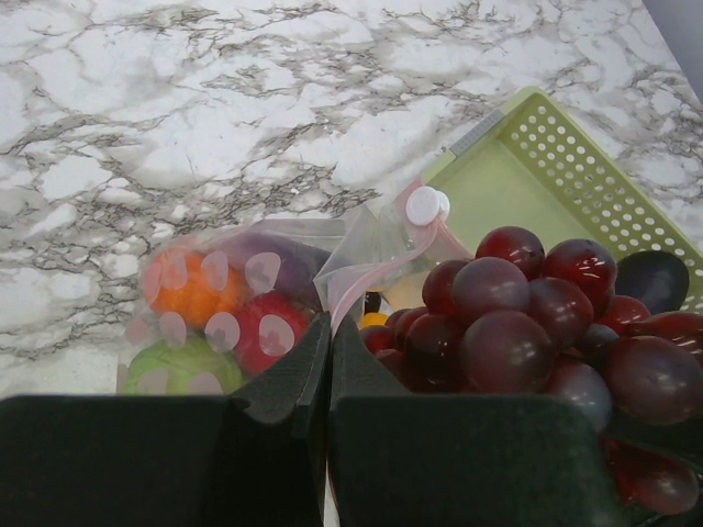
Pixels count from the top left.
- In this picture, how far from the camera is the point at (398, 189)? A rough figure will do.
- 47 cm
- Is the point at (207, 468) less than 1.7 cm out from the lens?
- No
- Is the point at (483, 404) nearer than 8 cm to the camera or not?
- Yes
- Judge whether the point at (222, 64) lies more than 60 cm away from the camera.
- No
